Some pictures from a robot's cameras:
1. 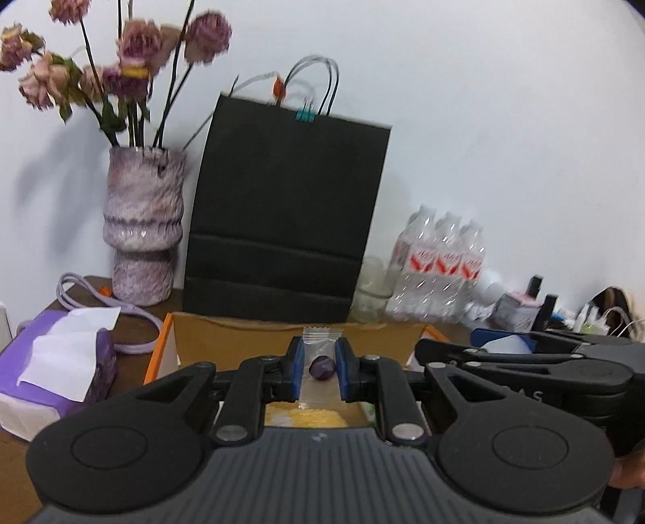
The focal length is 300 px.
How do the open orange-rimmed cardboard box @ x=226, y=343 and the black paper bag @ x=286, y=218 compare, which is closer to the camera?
The open orange-rimmed cardboard box.

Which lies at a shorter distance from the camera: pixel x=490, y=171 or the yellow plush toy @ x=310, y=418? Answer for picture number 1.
The yellow plush toy @ x=310, y=418.

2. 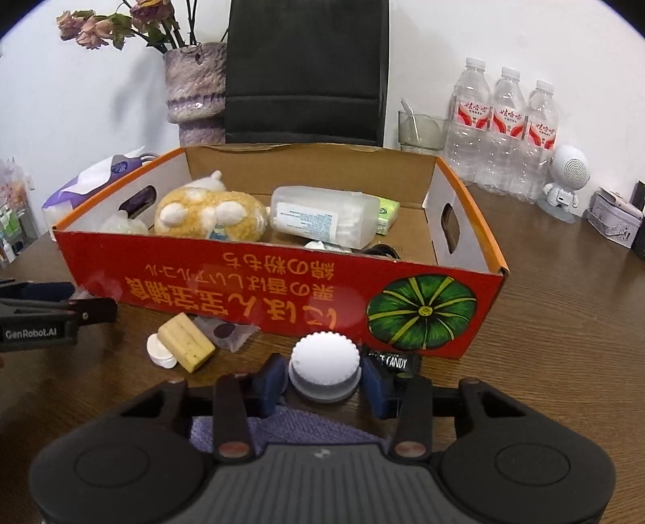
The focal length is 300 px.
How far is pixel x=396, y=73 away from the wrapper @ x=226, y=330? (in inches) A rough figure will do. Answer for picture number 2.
19 in.

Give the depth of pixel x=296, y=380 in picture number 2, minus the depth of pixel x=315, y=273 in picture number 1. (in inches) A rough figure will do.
-12 in.

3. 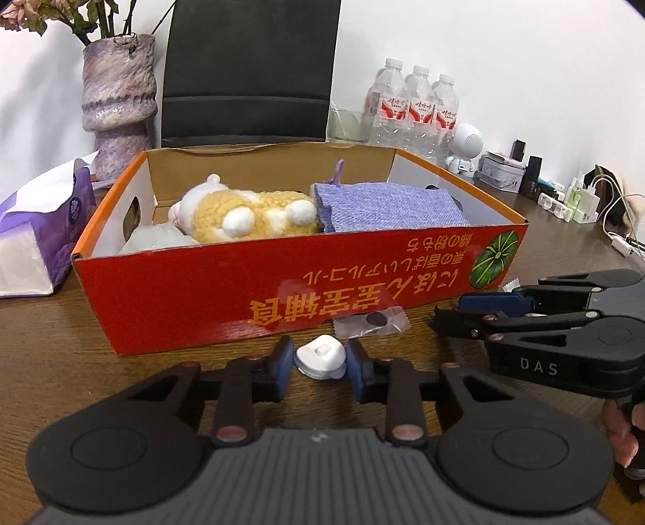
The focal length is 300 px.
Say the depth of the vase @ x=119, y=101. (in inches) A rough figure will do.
12 in.

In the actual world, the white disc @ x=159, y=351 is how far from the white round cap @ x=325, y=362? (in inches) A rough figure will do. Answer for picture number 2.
4 in.

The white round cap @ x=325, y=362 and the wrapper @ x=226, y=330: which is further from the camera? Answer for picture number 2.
The wrapper.

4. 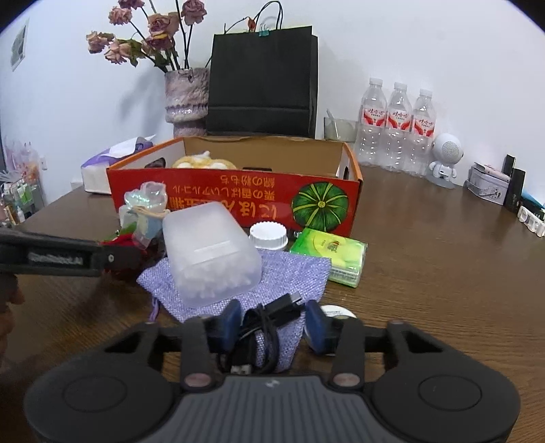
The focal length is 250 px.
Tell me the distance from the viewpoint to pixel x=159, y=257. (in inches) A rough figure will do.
9 in.

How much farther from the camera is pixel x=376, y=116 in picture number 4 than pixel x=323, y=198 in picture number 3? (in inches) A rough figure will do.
11 in.

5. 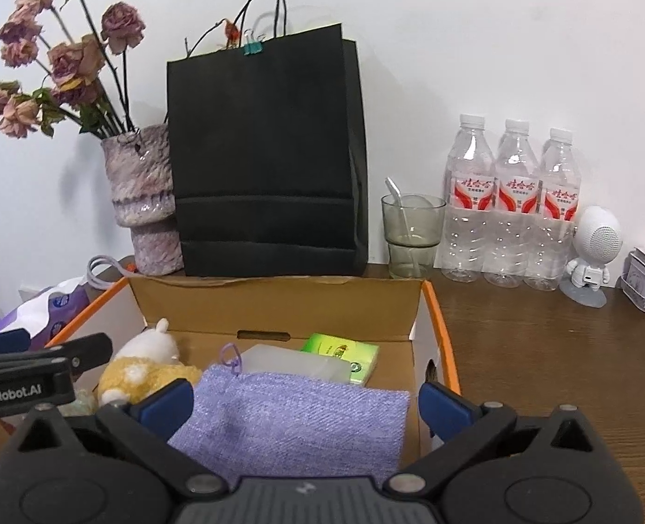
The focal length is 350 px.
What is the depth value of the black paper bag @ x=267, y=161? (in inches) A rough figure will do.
16 in.

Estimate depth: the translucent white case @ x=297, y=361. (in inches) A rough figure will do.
10 in.

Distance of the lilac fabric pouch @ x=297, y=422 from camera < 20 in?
Yes.

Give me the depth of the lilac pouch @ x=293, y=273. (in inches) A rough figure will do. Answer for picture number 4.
8 in.

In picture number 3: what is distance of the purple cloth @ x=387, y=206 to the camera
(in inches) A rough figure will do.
10 in.

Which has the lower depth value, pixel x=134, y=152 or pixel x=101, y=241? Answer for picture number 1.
Pixel x=134, y=152.

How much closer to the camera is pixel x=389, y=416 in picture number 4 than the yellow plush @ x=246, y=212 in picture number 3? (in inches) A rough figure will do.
6 in.

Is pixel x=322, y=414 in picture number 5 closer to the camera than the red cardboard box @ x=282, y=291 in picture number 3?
No.

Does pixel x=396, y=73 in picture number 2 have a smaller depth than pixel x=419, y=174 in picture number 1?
Yes.

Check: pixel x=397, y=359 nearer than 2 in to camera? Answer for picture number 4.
No.

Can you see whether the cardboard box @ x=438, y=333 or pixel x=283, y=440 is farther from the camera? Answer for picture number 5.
The cardboard box @ x=438, y=333.

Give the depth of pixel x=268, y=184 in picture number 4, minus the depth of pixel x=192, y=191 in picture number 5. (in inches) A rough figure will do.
-7 in.

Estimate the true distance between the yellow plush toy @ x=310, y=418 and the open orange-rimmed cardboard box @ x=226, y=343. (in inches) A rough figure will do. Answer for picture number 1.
6 in.

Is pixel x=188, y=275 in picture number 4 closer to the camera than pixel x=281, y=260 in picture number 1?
Yes.

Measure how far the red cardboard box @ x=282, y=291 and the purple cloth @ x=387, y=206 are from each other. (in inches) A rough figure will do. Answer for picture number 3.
5 in.

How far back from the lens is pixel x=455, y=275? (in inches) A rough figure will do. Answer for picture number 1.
22 in.

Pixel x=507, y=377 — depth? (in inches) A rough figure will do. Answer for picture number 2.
7 in.

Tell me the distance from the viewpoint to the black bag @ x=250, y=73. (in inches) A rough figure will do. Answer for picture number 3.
14 in.

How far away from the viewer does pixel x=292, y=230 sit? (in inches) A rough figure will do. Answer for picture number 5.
17 in.

